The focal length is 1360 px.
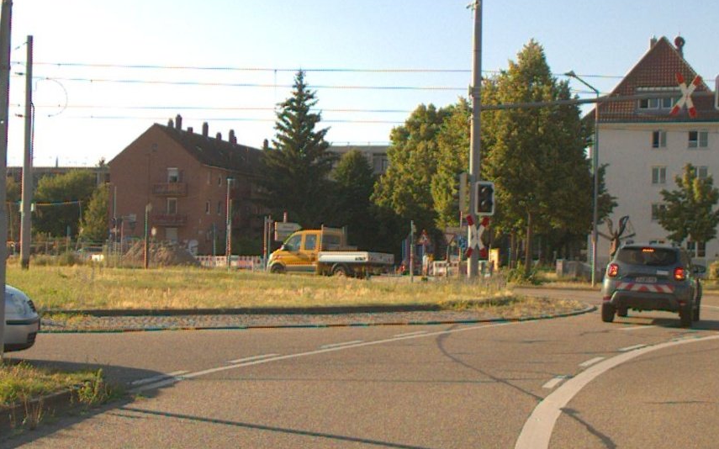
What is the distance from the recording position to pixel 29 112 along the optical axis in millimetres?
51568

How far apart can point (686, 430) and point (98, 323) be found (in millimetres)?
11078

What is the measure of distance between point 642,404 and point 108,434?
625cm

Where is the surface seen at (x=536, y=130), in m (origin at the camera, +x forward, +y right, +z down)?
(74.50, 9.54, -4.83)

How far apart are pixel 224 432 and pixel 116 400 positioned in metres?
1.98

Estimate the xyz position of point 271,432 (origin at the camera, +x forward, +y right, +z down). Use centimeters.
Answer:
(1076, -70, 158)

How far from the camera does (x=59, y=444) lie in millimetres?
9513

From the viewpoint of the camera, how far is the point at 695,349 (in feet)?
70.7

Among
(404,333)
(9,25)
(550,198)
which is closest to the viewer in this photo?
(9,25)

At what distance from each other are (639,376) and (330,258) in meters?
45.9

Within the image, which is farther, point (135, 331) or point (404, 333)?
point (404, 333)

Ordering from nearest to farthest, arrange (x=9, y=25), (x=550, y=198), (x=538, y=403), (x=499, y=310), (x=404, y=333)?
(x=9, y=25) → (x=538, y=403) → (x=404, y=333) → (x=499, y=310) → (x=550, y=198)

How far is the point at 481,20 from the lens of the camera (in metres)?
41.4

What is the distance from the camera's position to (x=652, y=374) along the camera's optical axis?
56.5ft

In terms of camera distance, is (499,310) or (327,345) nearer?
(327,345)

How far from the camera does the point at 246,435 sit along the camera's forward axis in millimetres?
10456

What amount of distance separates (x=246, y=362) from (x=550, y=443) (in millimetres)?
5901

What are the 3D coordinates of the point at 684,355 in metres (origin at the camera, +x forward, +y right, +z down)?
(20.45, 4.76, 1.84)

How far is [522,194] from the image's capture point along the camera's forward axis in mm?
71588

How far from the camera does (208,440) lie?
400 inches

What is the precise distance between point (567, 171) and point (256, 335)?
171 feet

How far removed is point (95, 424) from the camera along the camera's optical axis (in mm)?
10645

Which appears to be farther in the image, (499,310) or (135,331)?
(499,310)
